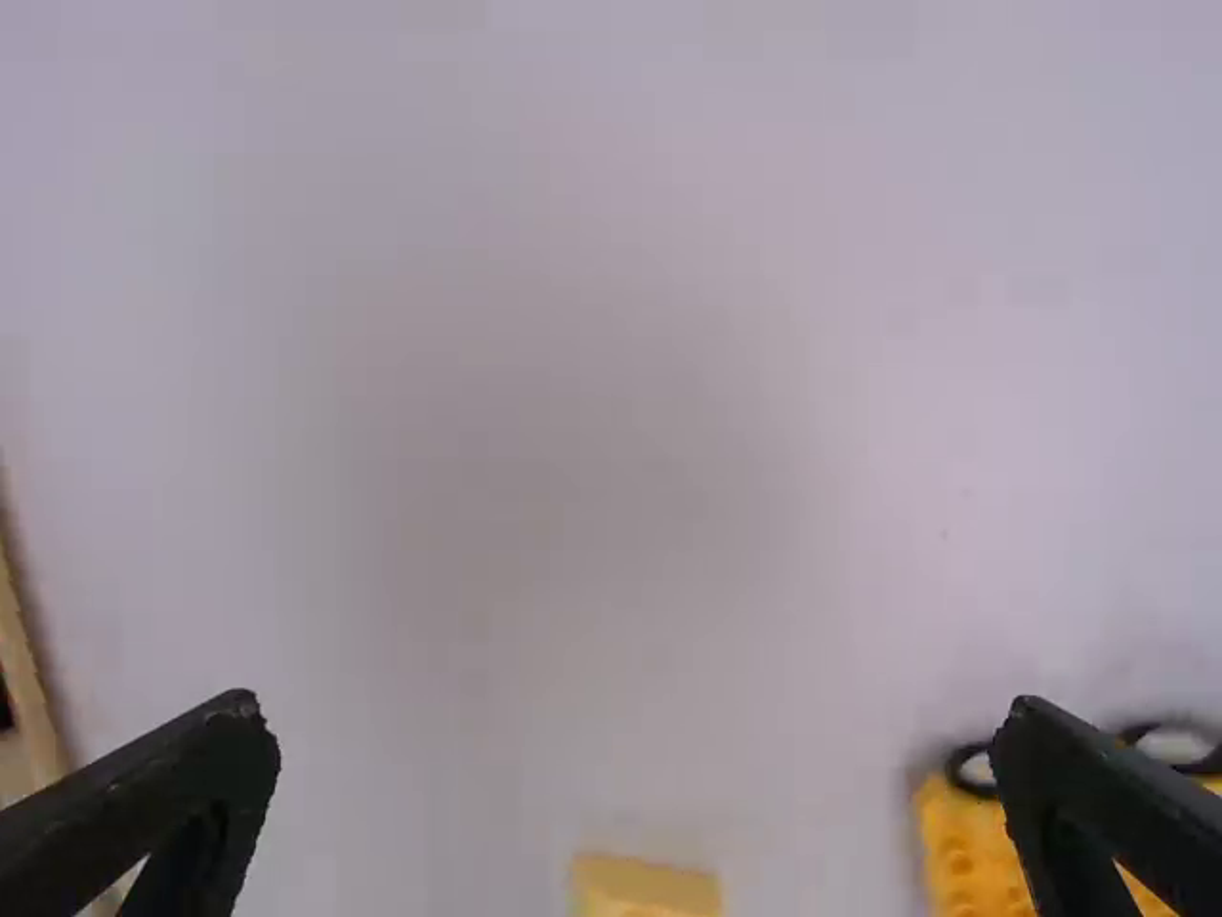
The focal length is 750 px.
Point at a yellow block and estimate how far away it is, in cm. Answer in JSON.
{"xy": [613, 887], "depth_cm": 23.2}
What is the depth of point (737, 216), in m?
0.21
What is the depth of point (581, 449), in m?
0.23
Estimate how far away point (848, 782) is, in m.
0.23
